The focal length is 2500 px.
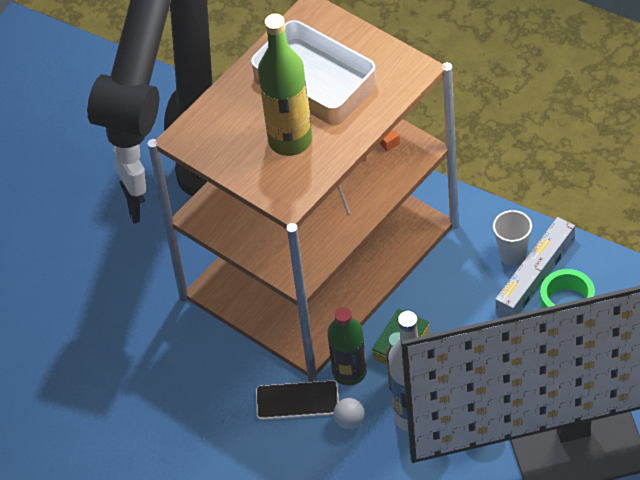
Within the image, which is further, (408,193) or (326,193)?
(408,193)

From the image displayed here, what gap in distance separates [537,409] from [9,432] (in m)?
0.958

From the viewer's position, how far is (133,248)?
15.441 feet

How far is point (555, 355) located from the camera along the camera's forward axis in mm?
4129

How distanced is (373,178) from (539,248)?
1.156 ft

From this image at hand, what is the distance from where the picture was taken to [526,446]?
437.5cm

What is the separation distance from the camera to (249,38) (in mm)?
6234

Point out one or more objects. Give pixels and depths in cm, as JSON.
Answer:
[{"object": "bottle", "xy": [346, 348], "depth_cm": 439.3}, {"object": "ball", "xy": [349, 413], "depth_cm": 439.4}]

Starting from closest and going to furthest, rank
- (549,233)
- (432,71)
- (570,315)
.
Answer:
1. (570,315)
2. (432,71)
3. (549,233)

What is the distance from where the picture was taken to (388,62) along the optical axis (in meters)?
4.328

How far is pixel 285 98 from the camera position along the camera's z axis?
13.451 feet

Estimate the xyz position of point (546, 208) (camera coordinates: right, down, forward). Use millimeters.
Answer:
(531, -74, 5855)

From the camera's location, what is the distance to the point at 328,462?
14.426 ft

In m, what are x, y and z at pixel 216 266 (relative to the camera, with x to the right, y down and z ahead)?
(-0.193, 0.049, 4.648)

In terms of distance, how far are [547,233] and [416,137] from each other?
0.313 m

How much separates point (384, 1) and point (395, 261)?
5.805 feet

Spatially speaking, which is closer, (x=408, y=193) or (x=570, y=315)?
(x=570, y=315)

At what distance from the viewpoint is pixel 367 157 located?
14.735 ft
